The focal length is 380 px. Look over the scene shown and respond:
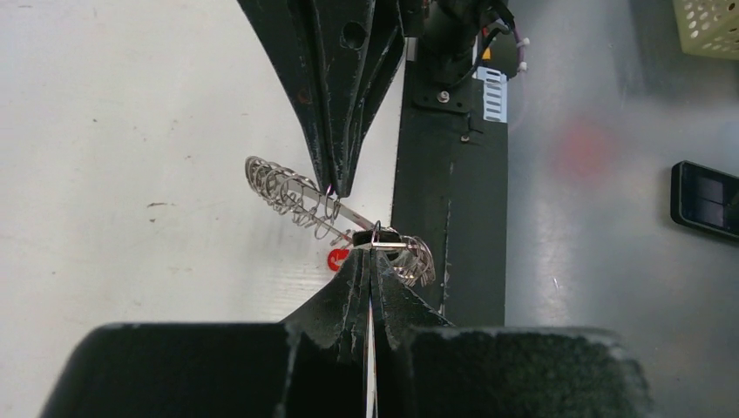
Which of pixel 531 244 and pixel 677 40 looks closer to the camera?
pixel 531 244

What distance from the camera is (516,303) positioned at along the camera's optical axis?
15.50 inches

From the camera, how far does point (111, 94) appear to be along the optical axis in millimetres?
356

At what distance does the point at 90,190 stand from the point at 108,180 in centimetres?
1.7

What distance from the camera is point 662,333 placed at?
41.1 cm

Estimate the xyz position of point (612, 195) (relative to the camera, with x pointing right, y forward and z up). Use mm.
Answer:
(285, 450, 21)

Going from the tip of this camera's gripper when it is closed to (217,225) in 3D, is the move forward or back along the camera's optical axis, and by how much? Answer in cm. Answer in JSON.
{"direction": "forward", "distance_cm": 19.5}

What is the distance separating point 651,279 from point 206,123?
0.51 meters

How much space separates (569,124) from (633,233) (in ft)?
0.50

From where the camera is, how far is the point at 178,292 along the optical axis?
1.067 feet

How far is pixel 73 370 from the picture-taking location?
0.03 meters

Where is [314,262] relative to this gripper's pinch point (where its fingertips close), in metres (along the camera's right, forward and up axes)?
(-0.055, 0.201, -0.028)

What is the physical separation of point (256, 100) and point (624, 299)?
0.45m

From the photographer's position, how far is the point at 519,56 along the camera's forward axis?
465 millimetres

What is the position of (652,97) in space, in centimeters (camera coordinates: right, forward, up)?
(36.9, 49.7, 15.4)

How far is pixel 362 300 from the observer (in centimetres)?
9.6

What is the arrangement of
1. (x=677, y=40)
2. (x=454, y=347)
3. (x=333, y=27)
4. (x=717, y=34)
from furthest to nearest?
1. (x=677, y=40)
2. (x=717, y=34)
3. (x=333, y=27)
4. (x=454, y=347)

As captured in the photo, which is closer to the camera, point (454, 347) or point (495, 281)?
point (454, 347)

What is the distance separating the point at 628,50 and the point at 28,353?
0.73 meters

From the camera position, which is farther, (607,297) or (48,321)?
(607,297)

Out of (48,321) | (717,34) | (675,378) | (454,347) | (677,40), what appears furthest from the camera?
(677,40)

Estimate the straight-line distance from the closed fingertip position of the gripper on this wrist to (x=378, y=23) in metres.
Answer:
0.09

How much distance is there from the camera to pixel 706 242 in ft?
1.50

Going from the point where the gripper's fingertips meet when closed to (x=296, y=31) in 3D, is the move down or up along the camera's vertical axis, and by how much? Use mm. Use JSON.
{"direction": "up", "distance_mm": 74}

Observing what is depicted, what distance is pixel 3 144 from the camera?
1.083 feet

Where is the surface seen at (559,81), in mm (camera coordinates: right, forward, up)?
(234, 474, 166)

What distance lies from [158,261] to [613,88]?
22.18 inches
